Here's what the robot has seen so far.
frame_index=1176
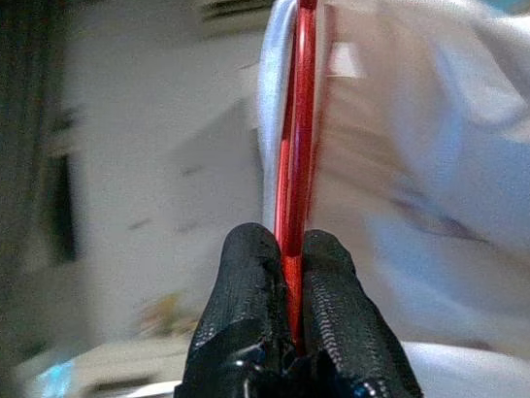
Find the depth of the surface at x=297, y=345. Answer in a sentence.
The z-distance from the camera to the surface at x=297, y=345 is 6.5cm.
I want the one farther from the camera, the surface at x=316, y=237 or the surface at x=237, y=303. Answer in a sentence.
Between the surface at x=316, y=237 and the surface at x=237, y=303, the one lying at greater depth is the surface at x=316, y=237.
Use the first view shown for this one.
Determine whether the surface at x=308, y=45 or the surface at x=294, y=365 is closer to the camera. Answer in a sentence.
The nearer to the camera, of the surface at x=308, y=45 and the surface at x=294, y=365, is the surface at x=294, y=365.
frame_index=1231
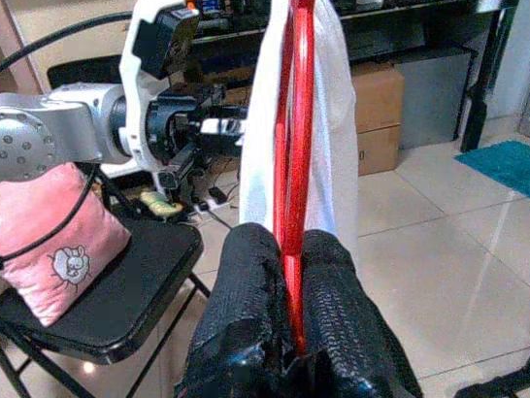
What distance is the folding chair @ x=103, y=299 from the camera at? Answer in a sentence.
The z-distance from the camera to the folding chair @ x=103, y=299 is 80.3cm.
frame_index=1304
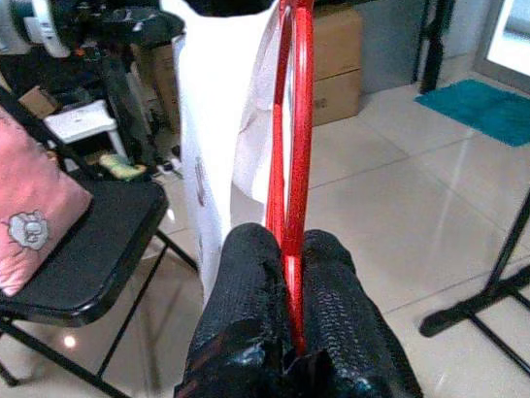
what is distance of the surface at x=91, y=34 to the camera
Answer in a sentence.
The camera is separated from the surface at x=91, y=34 by 33.2cm.
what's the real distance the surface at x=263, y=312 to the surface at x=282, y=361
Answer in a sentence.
A straight line from the surface at x=263, y=312 to the surface at x=282, y=361 would be 0.8cm long.
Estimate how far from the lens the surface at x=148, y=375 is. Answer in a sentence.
The range from the camera to the surface at x=148, y=375 is 95.0cm.
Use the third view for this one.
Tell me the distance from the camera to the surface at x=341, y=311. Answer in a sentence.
The range from the camera to the surface at x=341, y=311 is 6.5cm.
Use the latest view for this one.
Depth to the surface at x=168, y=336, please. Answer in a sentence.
The range from the camera to the surface at x=168, y=336 is 102.6cm.
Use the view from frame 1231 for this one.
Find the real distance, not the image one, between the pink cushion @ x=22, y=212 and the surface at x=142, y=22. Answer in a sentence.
The 3D distance between the pink cushion @ x=22, y=212 and the surface at x=142, y=22 comes to 63.3cm.
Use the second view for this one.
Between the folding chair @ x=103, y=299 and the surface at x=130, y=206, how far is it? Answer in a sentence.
The surface at x=130, y=206 and the folding chair @ x=103, y=299 sit about 29.6cm from each other.
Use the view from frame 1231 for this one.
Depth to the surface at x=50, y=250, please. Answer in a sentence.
The range from the camera to the surface at x=50, y=250 is 74.8cm.
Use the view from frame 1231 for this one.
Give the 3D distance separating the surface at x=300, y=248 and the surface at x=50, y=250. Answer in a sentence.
The real-world distance between the surface at x=300, y=248 and the surface at x=50, y=250 is approximately 79.7cm.
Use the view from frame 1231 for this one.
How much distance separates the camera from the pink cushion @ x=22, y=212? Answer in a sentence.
The distance from the camera to the pink cushion @ x=22, y=212 is 72.2cm.
